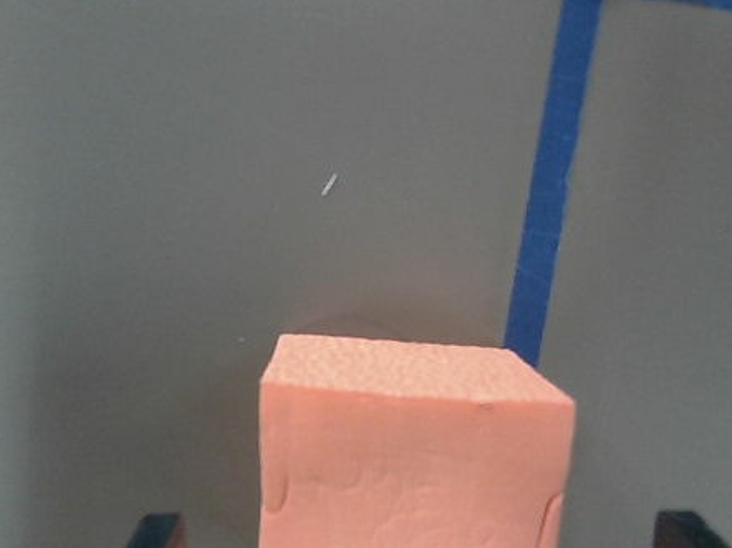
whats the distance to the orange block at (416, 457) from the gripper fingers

24mm.

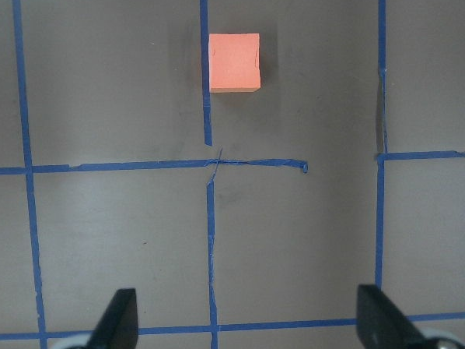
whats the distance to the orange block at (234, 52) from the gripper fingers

326mm.

